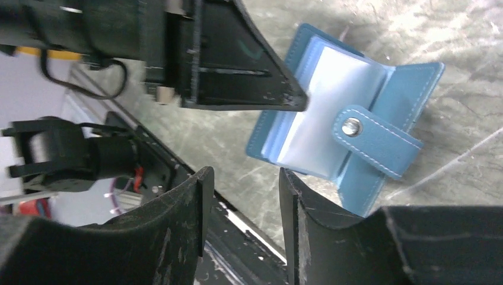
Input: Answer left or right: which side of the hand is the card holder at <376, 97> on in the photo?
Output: right
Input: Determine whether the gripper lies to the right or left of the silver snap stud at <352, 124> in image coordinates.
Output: left
